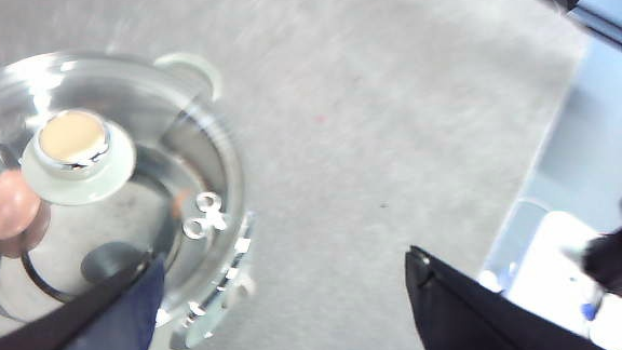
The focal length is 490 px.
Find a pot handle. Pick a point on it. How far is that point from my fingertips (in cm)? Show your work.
Where the fingertips would meet: pixel (284, 264), depth ≈ 13.3 cm
Pot handle: pixel (195, 63), depth ≈ 46.1 cm
Ahead = object depth - fingertip depth = 46.1 - 13.3 = 32.8 cm
Right of the fingertips ≈ -8.3 cm
Down from the fingertips ≈ -12.3 cm
Distance = √(ahead² + right² + down²) = √(32.8² + (-8.3)² + (-12.3)²) = 36.0 cm
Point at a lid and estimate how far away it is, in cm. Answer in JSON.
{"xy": [78, 164], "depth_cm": 31.2}
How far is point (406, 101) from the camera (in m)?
0.654
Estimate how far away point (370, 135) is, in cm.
61.4
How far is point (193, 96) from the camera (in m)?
0.431
